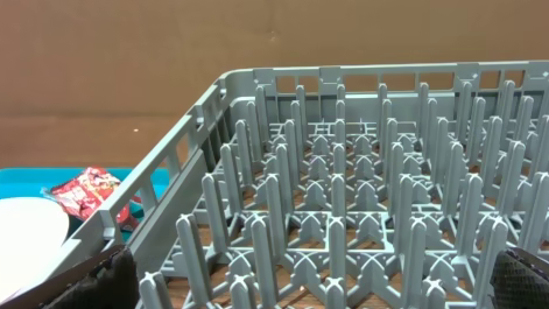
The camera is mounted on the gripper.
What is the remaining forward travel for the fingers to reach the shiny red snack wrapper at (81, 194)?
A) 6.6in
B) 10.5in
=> B) 10.5in
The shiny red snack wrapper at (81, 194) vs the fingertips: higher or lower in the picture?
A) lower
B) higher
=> B) higher
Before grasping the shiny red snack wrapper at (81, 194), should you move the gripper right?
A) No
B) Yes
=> A) No
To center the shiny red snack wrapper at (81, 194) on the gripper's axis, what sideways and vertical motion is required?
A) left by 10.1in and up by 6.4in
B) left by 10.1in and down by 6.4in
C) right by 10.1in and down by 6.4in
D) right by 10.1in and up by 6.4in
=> B) left by 10.1in and down by 6.4in
